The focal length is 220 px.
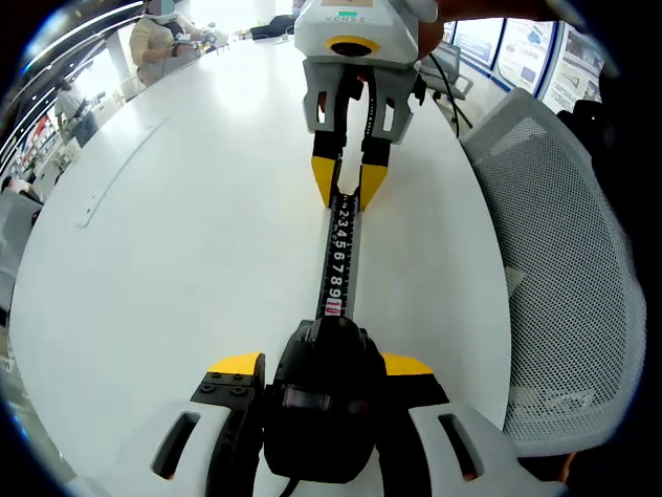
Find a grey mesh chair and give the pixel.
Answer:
[557, 282]

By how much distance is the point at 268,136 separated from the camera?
270 millimetres

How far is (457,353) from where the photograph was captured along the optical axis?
149 mm

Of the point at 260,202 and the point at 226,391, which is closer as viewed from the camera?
the point at 226,391

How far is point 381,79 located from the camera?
12.4 cm

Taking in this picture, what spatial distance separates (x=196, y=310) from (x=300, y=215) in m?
0.128

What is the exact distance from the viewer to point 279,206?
21.0 centimetres

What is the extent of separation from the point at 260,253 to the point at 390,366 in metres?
0.140

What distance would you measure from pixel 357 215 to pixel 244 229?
4.17 inches

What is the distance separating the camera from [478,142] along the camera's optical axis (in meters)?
0.265

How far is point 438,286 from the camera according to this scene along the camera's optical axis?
0.177m

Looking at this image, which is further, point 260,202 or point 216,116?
point 216,116

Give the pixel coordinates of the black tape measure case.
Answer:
(320, 401)

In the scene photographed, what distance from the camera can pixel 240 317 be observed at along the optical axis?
0.157 meters

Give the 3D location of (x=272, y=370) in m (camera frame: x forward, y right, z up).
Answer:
(0.141, -0.043, -0.089)

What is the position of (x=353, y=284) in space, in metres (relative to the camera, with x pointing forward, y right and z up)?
(0.171, 0.018, -0.028)

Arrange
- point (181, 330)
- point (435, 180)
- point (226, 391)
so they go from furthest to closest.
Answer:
point (435, 180), point (181, 330), point (226, 391)

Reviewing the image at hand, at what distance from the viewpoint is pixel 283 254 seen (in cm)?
18.5

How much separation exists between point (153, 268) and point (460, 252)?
310mm
